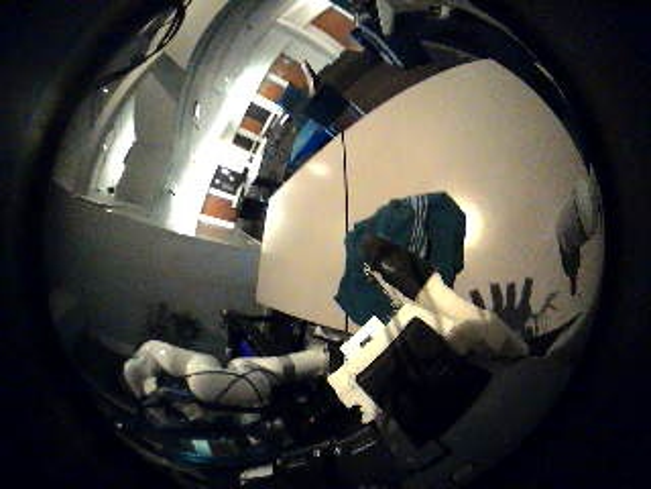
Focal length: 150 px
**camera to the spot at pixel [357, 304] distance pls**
37.8 centimeters

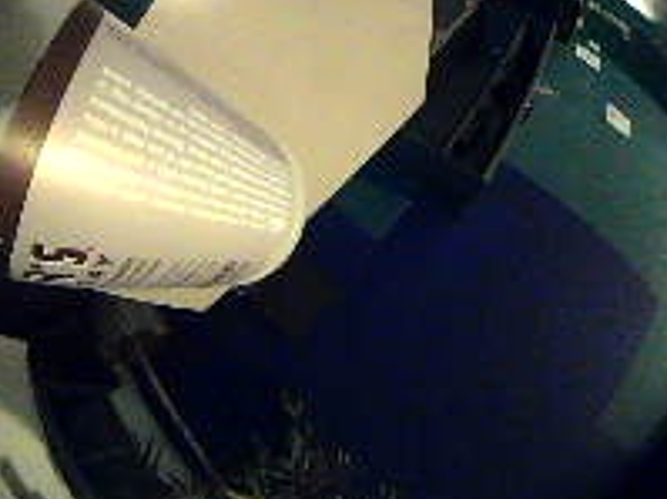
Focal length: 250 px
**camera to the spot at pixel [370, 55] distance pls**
35.2 centimeters

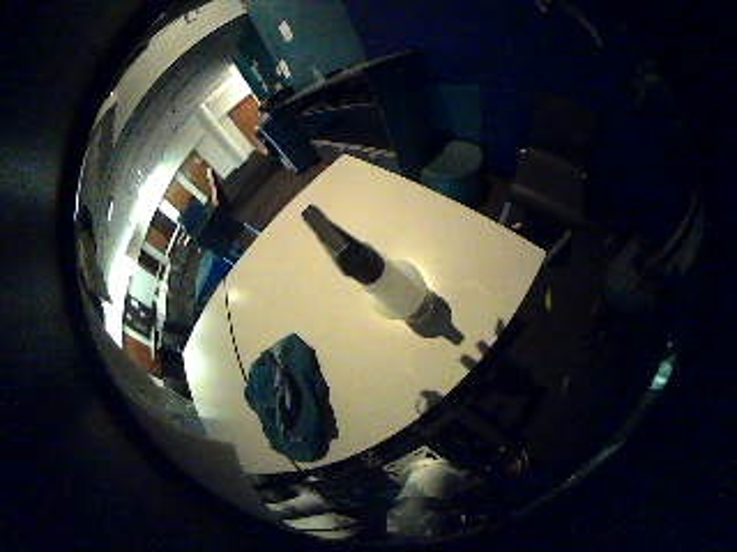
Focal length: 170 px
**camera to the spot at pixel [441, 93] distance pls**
103.2 centimeters

